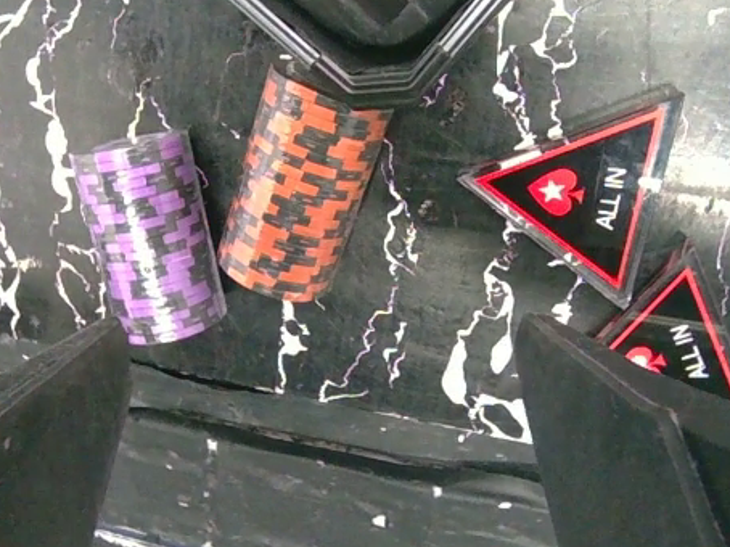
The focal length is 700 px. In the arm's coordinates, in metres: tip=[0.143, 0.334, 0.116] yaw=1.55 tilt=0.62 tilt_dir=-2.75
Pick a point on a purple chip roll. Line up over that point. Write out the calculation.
Purple chip roll: pixel (135, 176)
Where the gripper would land: (404, 210)
Offset right in the image ≈ -0.079 m
Offset up in the image ≈ 0.016 m
Image right, in the arm's axes = (cos(yaw), sin(yaw)) = (cos(1.55), sin(1.55)) = (0.021, 1.000)
Image up, in the arm's axes = (-sin(yaw), cos(yaw)) = (-1.000, 0.021)
Move = offset right · image right + offset up · image up = -0.079 · (0.021, 1.000) + 0.016 · (-1.000, 0.021) = (-0.018, -0.079) m
Goal = tip + move = (0.143, 0.334) + (-0.018, -0.079) = (0.125, 0.255) m
Distance to move = √((-0.018)² + (-0.079)²) = 0.081 m
Lined up before moving (within 0.02 m)? 0.081 ≥ 0.02, so no
